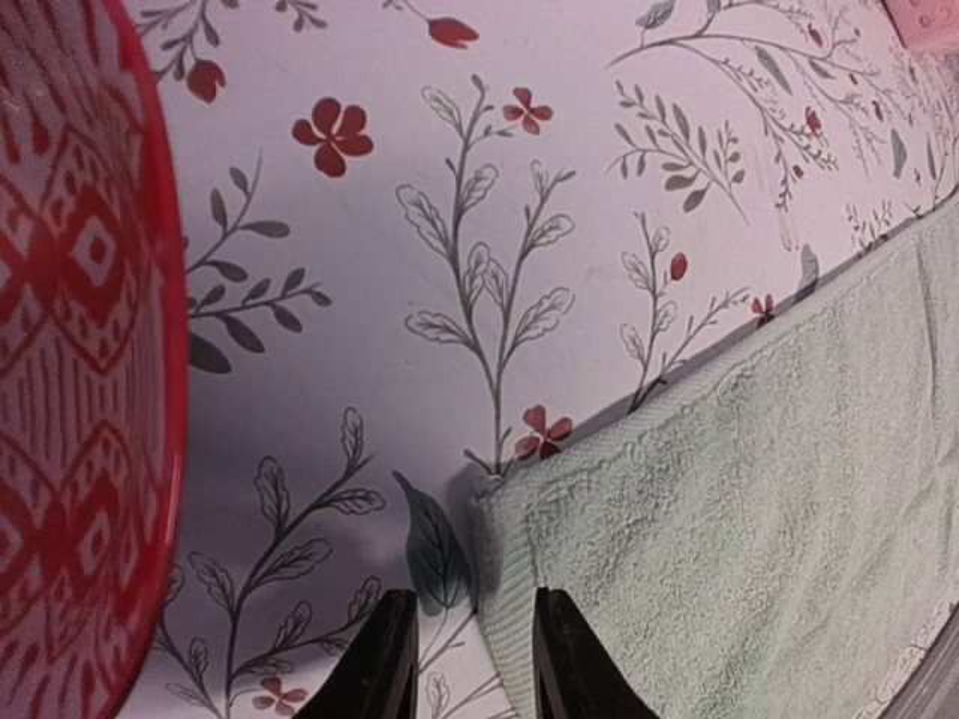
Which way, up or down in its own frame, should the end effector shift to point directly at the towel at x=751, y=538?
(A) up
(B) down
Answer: (B) down
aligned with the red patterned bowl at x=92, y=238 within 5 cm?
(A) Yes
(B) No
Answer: (B) No
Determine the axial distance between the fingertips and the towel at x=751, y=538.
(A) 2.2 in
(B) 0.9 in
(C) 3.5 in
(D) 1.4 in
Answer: (D) 1.4 in
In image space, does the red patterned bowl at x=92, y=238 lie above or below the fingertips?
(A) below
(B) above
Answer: (B) above
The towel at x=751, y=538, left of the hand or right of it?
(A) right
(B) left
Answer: (A) right
